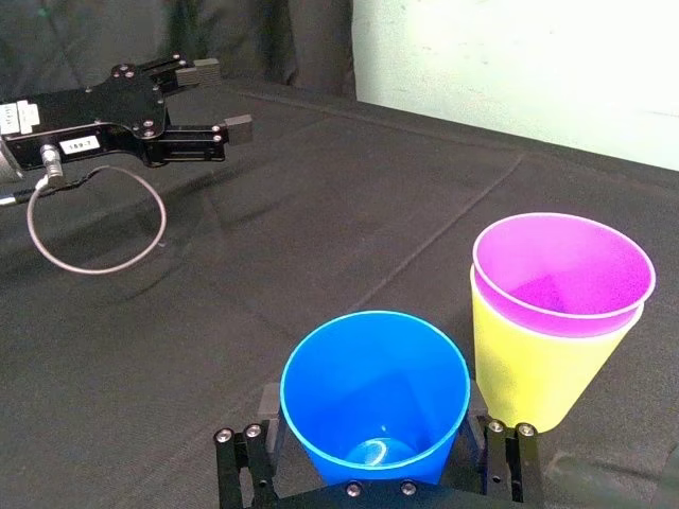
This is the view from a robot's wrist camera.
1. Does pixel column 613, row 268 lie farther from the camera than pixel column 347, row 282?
no
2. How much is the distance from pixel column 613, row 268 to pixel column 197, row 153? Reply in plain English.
Approximately 25.1 centimeters.
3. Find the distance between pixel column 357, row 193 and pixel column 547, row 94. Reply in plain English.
My estimate is 45.8 centimeters.
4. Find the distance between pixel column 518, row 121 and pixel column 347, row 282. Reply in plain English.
57.6 centimeters or so.
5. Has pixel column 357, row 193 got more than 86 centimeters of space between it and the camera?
no
